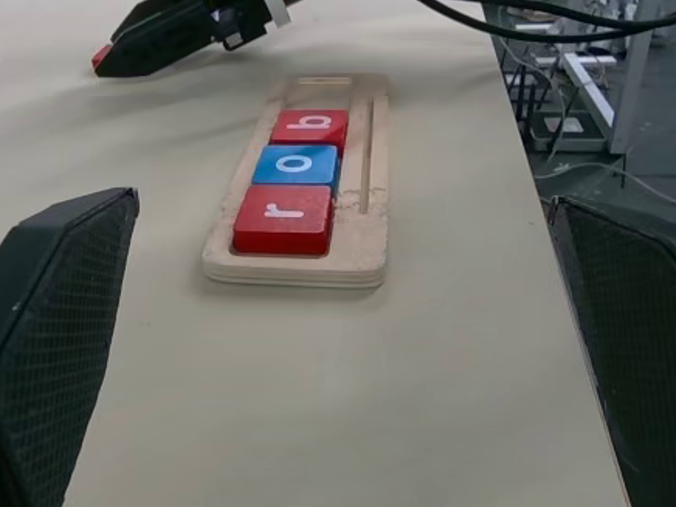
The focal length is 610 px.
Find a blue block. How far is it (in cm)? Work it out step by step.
Position in the image: (284, 163)
Edges: (258, 165), (338, 165)
Size in the image = 338 - 258 = 80 px
Real size ≈ 3.1 cm
Distance = focal length * real size / size in the image = 610 * 3.1 / 80 = 23.6 cm
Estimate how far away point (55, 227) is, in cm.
7.6
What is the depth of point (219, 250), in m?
0.20
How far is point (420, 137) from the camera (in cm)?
27.5
